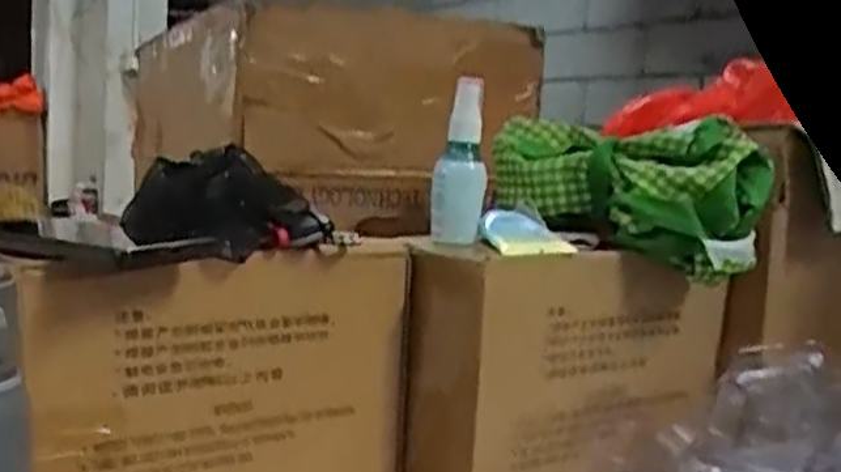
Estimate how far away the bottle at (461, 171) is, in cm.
66.4
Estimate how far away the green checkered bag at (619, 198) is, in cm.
70.2
